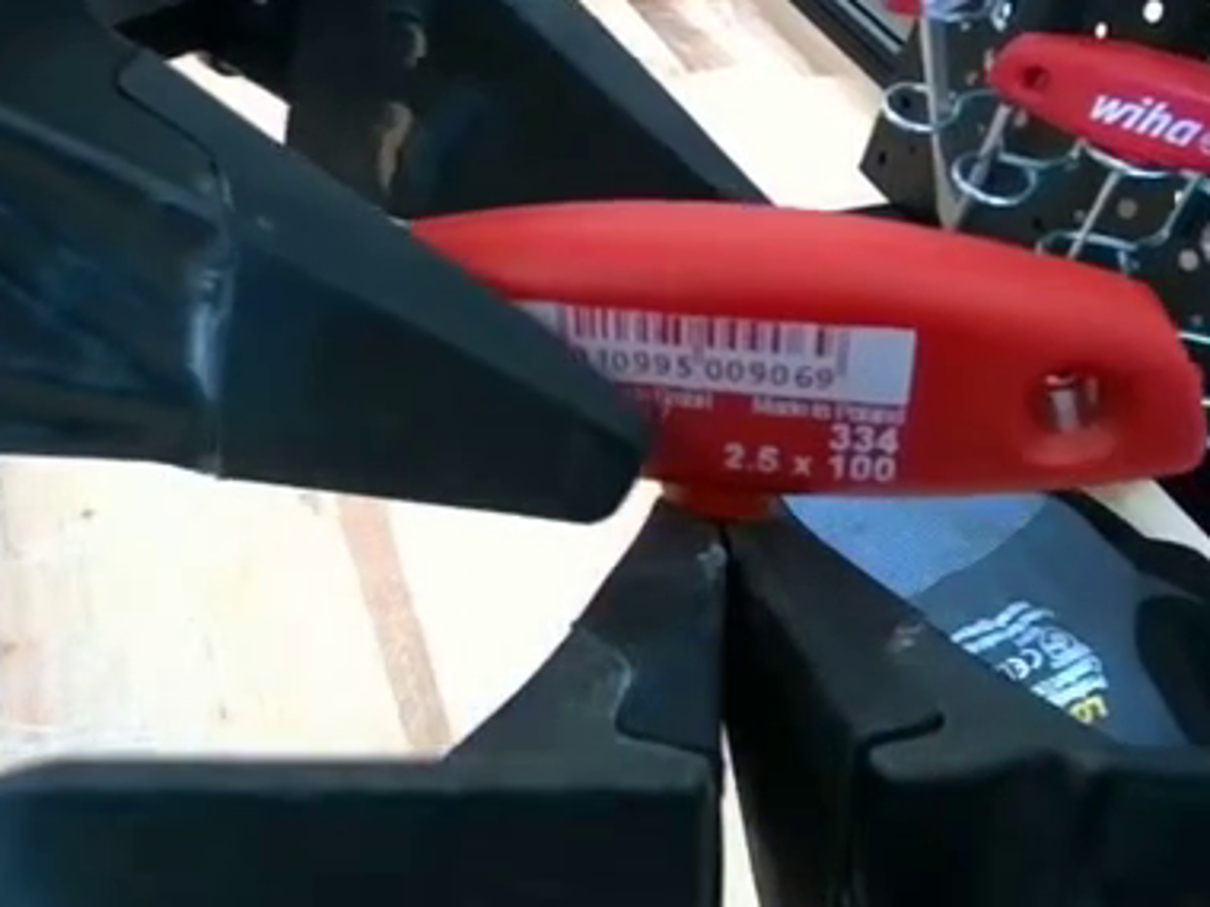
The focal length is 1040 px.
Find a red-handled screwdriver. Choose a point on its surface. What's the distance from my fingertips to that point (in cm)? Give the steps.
Where the fingertips would meet: at (710, 545), depth ≈ 10.9 cm
Red-handled screwdriver: at (1001, 377), depth ≈ 8.9 cm
Forward = object depth − fingertip depth = 8.9 − 10.9 = -2.0 cm
Right of the fingertips ≈ 2.3 cm
Down from the fingertips ≈ -1.8 cm
Total distance = √(forward² + right² + down²) = √((-2.0)² + 2.3² + (-1.8)²) = 3.5 cm
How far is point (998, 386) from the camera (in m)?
0.090
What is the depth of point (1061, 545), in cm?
28.9
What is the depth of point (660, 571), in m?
0.086
